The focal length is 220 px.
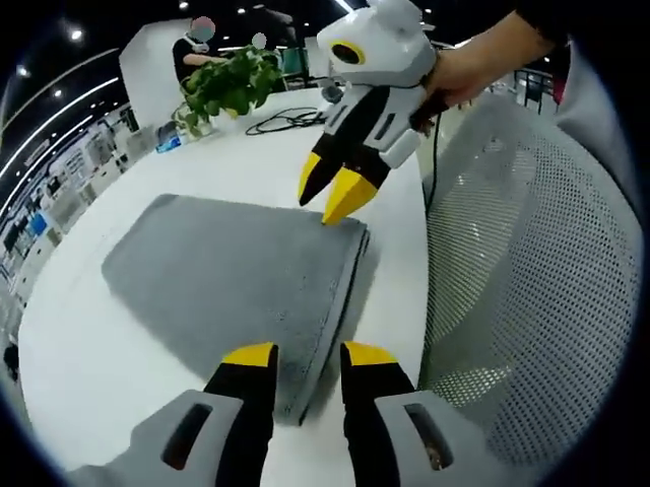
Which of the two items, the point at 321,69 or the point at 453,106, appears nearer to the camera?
the point at 453,106

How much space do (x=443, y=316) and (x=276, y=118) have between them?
75.8 cm

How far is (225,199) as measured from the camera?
0.306 m

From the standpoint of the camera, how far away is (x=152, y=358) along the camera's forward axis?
14.0cm

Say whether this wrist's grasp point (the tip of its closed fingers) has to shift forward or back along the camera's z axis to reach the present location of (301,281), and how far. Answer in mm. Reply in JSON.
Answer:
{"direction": "forward", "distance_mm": 47}

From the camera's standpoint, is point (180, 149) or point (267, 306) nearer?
point (267, 306)

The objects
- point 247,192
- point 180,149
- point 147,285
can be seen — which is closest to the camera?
point 147,285

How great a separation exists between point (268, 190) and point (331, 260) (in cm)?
17.7

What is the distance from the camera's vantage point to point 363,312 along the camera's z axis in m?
0.164

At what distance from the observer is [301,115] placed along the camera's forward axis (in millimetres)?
609

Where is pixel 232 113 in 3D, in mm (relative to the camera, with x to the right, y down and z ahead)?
(-271, -421, 543)

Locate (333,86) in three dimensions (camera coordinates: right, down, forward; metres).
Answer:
(0.060, -0.624, 0.669)

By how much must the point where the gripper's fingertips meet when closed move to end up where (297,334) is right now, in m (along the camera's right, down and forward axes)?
(-0.012, 0.011, 0.019)

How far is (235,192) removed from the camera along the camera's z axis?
1.038 ft

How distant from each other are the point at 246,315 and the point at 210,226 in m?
0.134

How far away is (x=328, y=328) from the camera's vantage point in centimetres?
14.4

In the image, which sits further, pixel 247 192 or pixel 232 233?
pixel 247 192

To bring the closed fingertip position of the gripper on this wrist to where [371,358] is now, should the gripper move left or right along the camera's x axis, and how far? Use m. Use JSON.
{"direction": "right", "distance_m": 0.027}

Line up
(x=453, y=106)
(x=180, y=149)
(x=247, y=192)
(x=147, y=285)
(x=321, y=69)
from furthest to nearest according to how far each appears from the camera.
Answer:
(x=321, y=69) > (x=180, y=149) > (x=247, y=192) > (x=147, y=285) > (x=453, y=106)

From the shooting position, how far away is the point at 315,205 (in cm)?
26.7

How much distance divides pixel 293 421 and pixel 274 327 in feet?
0.234

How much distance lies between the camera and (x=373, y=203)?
259 millimetres

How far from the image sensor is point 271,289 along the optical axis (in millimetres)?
170

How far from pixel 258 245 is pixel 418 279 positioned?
15.5 cm

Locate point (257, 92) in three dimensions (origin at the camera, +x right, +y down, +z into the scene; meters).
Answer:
(-0.182, -0.463, 0.507)

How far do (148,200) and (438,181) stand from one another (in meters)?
0.565

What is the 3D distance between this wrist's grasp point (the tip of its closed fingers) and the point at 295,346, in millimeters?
26
